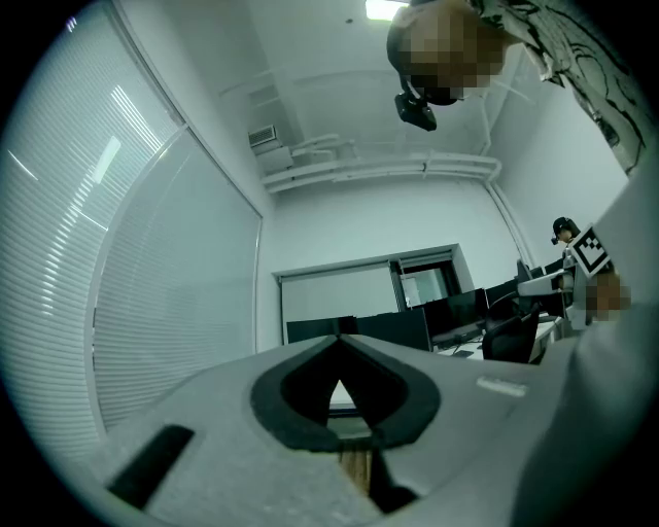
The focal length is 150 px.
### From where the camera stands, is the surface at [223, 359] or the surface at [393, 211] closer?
surface at [223, 359]

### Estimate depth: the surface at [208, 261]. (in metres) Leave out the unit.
0.87

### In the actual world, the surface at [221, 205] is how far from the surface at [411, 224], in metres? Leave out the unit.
1.86

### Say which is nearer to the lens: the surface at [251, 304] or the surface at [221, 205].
surface at [221, 205]

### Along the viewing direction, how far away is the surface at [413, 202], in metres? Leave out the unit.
1.75

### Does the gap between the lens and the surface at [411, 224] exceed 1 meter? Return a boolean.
true

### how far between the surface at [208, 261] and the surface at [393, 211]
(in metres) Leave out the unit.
1.87

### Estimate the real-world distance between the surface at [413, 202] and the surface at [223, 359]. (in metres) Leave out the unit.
2.43

